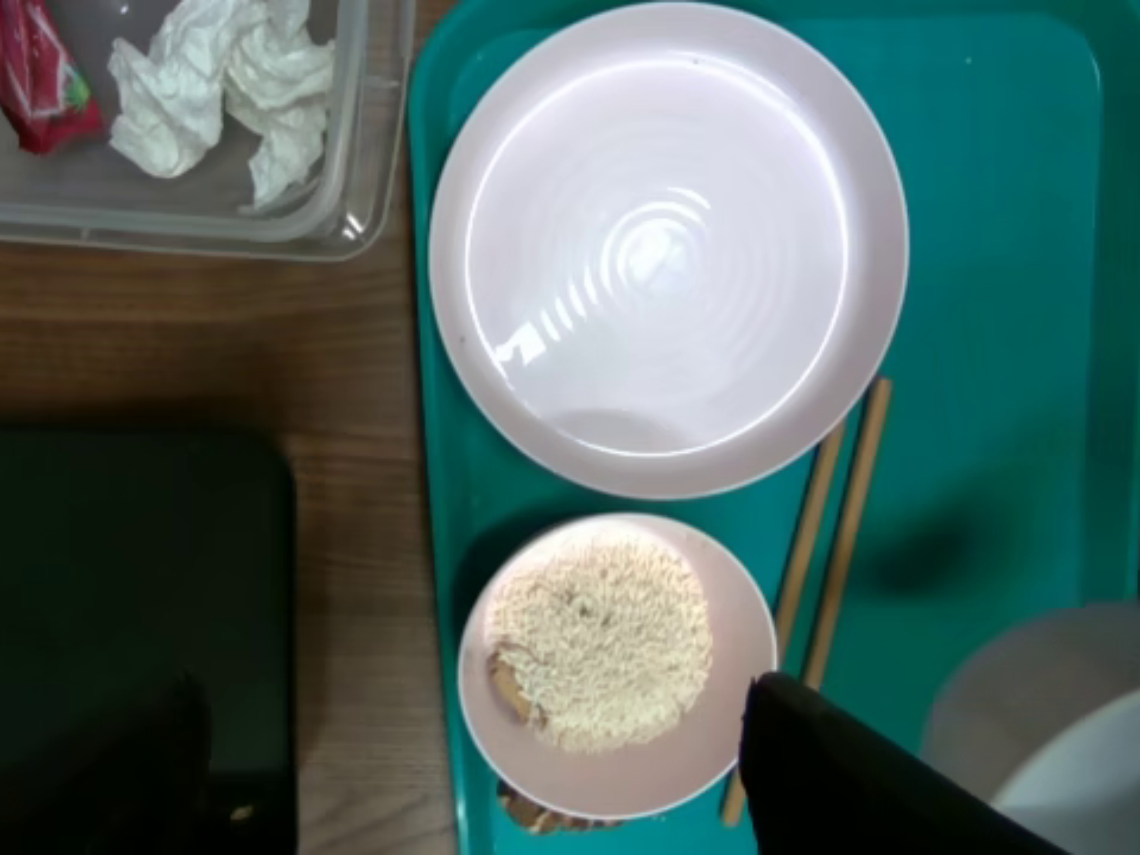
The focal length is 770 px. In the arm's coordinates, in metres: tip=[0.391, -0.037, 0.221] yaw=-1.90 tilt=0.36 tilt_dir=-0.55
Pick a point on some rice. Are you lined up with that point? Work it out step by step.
Rice: at (602, 609)
Going straight down, the gripper lands at: (432, 458)
Gap right in the image ≈ 0.068 m
Gap up in the image ≈ -0.061 m
Image right, in the arm's axes = (cos(yaw), sin(yaw)) = (cos(-1.90), sin(-1.90)) = (-0.323, -0.946)
Image up, in the arm's axes = (-sin(yaw), cos(yaw)) = (0.946, -0.323)
Move = gap right × image right + gap up × image up = 0.068 × (-0.323, -0.946) + (-0.061) × (0.946, -0.323) = (-0.080, -0.045) m
New position = tip + move = (0.391, -0.037) + (-0.080, -0.045) = (0.311, -0.082) m
Length of the move = √((-0.080)² + (-0.045)²) = 0.092 m
Lined up (within 0.02 m)? 0.092 ≥ 0.02, so no
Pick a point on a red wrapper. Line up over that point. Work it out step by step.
Red wrapper: at (5, 36)
Going straight down, the gripper lands at: (432, 458)
Gap right in the image ≈ -0.143 m
Gap up in the image ≈ 0.146 m
Image right, in the arm's axes = (cos(yaw), sin(yaw)) = (cos(-1.90), sin(-1.90)) = (-0.323, -0.946)
Image up, in the arm's axes = (-sin(yaw), cos(yaw)) = (0.946, -0.323)
Move = gap right × image right + gap up × image up = -0.143 × (-0.323, -0.946) + 0.146 × (0.946, -0.323) = (0.184, 0.088) m
New position = tip + move = (0.391, -0.037) + (0.184, 0.088) = (0.575, 0.051) m
Length of the move = √(0.184² + 0.088²) = 0.204 m
Lined up to begin with (within 0.02 m)? 0.204 ≥ 0.02, so no
